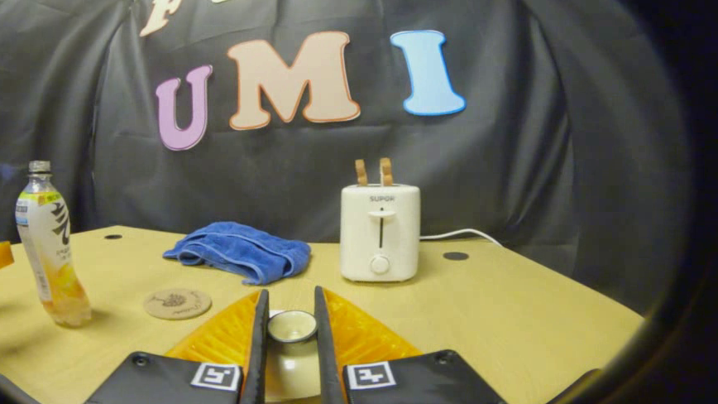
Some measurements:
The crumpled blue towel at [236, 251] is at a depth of 0.432 m.
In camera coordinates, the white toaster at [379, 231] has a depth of 0.418 m.
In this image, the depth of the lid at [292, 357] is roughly 0.102 m.
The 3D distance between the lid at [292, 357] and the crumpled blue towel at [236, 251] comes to 0.380 m.
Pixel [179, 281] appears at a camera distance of 0.357 m.
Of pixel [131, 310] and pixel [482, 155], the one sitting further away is pixel [482, 155].
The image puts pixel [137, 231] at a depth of 0.649 m.
